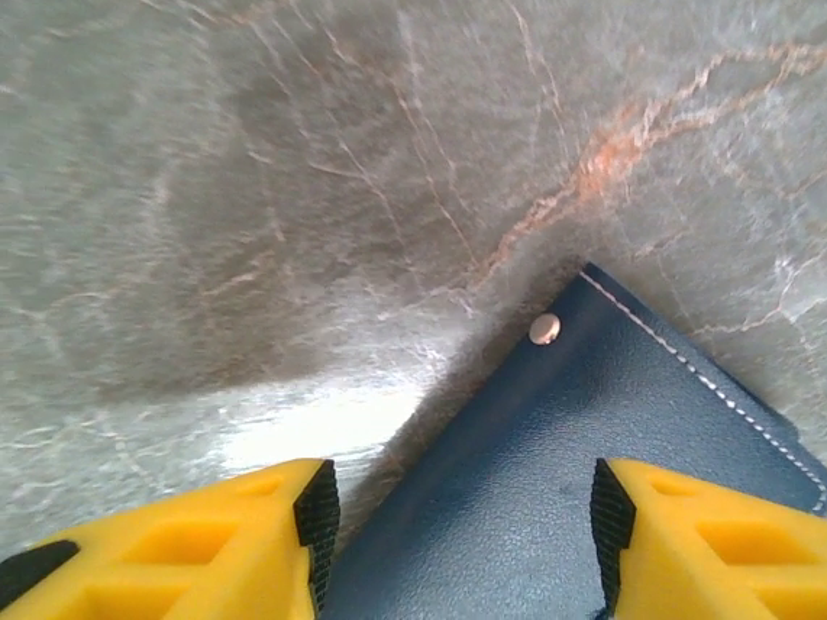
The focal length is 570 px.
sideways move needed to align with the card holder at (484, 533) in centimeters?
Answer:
right 0.4
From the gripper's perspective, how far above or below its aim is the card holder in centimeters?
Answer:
down 2.5
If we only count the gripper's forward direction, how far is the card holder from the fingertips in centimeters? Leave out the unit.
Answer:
1.1
